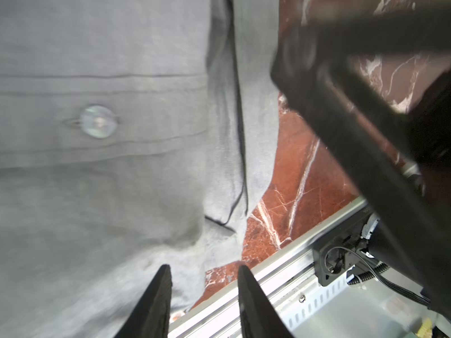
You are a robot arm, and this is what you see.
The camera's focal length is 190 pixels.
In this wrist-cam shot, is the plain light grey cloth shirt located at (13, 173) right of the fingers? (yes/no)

No.

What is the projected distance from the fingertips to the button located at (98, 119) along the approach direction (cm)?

1.5 cm.

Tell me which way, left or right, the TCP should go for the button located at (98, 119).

Left.

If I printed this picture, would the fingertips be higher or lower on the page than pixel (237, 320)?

Higher.

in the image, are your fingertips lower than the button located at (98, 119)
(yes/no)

Yes.

